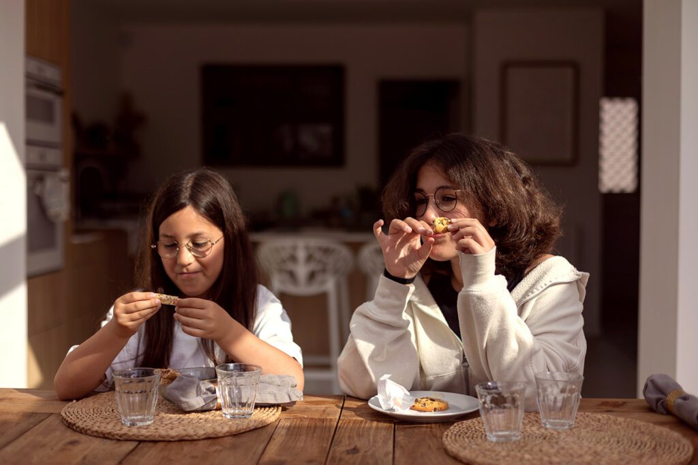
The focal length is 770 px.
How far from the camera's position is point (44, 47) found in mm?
3832

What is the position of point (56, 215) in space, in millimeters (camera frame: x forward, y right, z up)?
(3846, -1456, 85)

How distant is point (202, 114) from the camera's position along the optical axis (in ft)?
23.2

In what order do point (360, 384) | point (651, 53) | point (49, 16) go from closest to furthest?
point (360, 384)
point (651, 53)
point (49, 16)

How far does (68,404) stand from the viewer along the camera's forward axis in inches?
60.7

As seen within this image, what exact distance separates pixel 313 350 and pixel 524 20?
3282mm

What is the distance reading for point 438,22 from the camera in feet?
22.6

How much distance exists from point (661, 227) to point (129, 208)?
4473 millimetres

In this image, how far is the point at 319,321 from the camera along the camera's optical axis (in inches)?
194

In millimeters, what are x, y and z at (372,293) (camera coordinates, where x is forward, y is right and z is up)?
(4633, 141, -363)

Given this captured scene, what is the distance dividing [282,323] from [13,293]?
1559 mm

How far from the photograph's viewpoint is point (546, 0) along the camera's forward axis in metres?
5.99

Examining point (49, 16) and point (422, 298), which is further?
point (49, 16)

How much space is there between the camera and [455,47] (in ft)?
22.8

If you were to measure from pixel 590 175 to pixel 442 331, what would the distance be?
5049 mm

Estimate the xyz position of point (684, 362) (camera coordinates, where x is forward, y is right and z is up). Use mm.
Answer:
(2379, 1033, -400)

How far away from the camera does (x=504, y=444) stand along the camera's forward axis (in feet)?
4.04

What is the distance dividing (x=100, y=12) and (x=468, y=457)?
6.18 m

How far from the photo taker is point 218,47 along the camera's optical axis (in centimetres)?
704

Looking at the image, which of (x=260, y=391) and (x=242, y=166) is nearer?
(x=260, y=391)

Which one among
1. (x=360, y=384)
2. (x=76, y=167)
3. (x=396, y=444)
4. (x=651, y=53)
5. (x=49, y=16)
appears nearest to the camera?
(x=396, y=444)

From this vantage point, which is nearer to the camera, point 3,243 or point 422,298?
point 422,298

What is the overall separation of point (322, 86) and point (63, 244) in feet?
11.5
